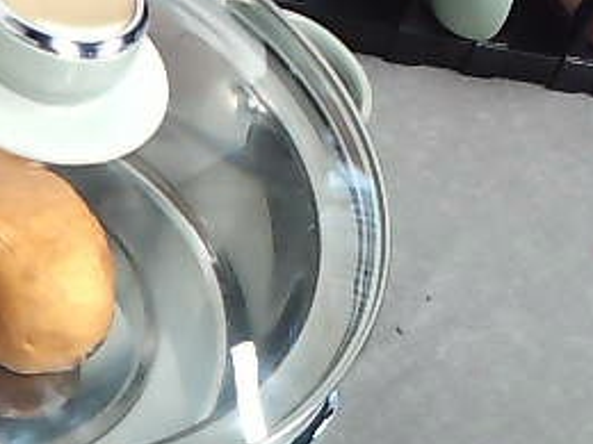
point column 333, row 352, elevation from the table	13.3 cm
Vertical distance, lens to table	37.7 cm
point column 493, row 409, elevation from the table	0.0 cm
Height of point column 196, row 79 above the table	10.8 cm
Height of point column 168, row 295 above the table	4.1 cm
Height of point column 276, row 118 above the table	12.2 cm
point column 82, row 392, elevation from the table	3.9 cm
